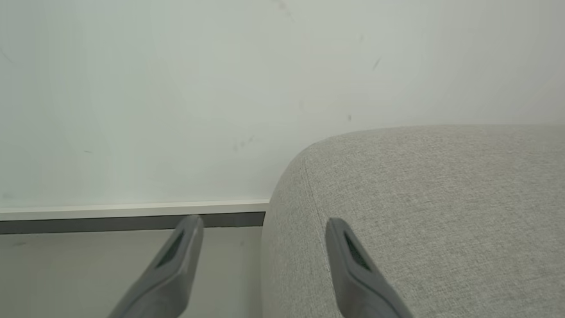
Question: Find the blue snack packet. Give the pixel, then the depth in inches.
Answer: This image doesn't seem to have a blue snack packet in it.

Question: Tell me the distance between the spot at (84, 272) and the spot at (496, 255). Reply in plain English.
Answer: It's about 25.7 inches.

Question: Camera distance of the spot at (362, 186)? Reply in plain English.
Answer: The camera is 9.9 inches from the spot at (362, 186).

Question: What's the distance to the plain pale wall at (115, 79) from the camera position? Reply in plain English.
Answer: 20.1 inches or so.

